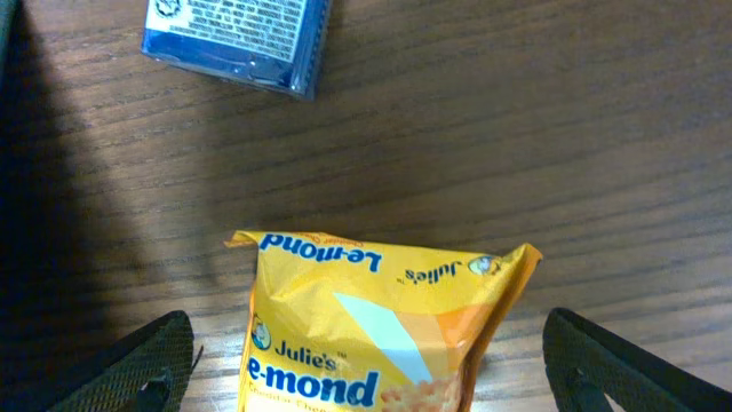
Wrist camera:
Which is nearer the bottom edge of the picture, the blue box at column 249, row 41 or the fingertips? the fingertips
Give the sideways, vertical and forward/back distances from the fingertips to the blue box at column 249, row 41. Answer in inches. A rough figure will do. 1 to the left, then 3 up, then 1 forward
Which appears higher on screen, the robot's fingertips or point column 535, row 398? the robot's fingertips
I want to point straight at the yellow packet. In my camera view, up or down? up
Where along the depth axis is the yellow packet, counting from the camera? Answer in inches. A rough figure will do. 3
